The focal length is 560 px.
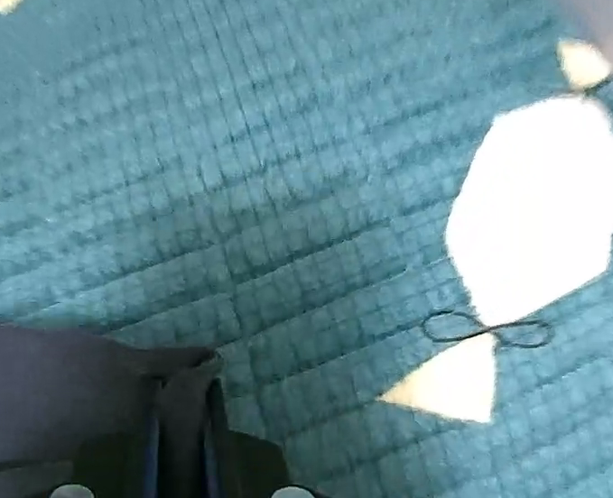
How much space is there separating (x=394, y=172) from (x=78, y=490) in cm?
15.8

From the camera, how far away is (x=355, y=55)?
0.221 m

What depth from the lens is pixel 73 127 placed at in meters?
0.217

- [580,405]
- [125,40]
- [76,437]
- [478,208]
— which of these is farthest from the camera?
[125,40]

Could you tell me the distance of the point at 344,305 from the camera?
0.186 m

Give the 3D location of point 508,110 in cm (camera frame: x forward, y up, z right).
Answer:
(20.7, 5.3, 8.2)

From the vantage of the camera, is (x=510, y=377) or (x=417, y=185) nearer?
(x=510, y=377)

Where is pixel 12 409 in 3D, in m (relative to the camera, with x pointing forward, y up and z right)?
(0.132, -0.044, -0.078)

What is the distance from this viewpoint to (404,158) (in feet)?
0.668

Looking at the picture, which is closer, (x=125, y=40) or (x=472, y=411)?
(x=472, y=411)

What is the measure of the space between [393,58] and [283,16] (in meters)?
0.052

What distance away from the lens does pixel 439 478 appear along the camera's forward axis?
0.165 m

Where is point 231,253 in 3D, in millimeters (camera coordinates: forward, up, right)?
(194, -2, -26)

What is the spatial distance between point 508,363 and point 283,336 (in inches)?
3.03

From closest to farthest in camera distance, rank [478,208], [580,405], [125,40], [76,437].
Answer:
[76,437] → [580,405] → [478,208] → [125,40]

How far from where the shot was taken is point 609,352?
0.574 feet

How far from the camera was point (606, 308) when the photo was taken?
18.0cm

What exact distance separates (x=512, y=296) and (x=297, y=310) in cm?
7.5

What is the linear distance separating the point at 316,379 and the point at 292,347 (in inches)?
0.51

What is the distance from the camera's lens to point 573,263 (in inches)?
7.30

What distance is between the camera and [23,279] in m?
0.194

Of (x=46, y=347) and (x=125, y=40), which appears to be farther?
(x=125, y=40)

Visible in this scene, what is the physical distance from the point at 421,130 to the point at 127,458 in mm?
162
